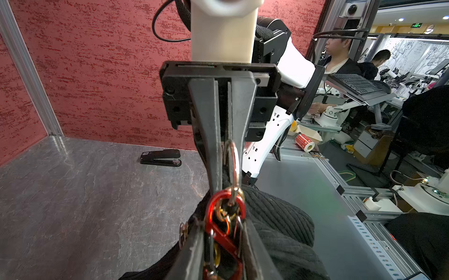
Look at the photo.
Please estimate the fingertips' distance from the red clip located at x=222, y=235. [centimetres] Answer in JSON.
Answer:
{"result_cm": 1.4}
